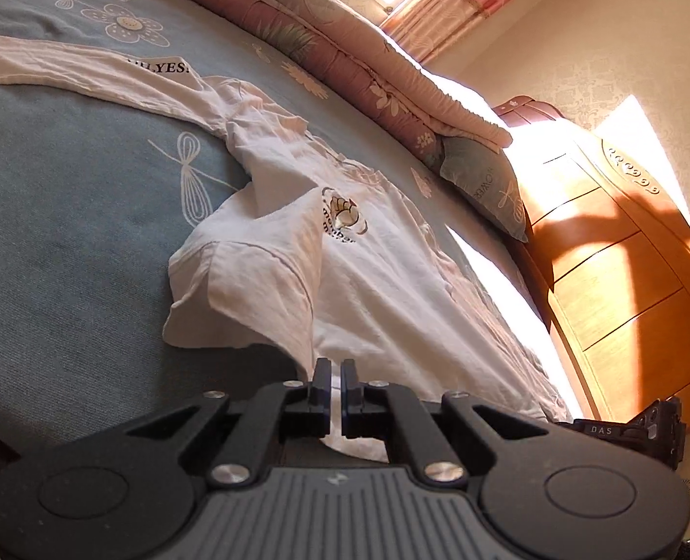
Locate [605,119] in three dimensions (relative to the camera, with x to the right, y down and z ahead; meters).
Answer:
(1.200, -0.735, 1.230)

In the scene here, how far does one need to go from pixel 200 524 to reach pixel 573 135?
1739 mm

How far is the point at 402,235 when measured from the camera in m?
0.573

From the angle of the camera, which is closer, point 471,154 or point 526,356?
point 526,356

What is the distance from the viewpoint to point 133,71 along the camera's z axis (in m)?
0.327

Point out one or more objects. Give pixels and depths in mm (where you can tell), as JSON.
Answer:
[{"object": "white long-sleeved shirt", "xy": [380, 284]}, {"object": "pink floral quilt", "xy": [341, 41], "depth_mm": 862}, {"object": "grey-blue bed cover", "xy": [72, 255], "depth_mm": 185}, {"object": "pillow", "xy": [486, 182], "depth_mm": 1052}, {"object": "wooden headboard", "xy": [633, 284], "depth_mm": 822}]

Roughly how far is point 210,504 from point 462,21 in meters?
2.767

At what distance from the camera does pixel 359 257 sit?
1.387 ft

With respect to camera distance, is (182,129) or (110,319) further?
(182,129)

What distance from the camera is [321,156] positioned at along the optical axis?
0.552 m

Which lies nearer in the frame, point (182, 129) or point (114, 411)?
point (114, 411)

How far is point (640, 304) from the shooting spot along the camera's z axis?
0.779 m

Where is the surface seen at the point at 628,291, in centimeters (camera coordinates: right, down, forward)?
(82.8, 3.2, 82.1)

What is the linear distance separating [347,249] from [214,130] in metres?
0.209

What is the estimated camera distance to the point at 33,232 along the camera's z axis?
6.63 inches

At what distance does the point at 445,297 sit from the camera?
521mm

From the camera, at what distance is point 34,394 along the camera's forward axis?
4.96 inches

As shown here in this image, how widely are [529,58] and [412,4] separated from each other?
2.751 ft
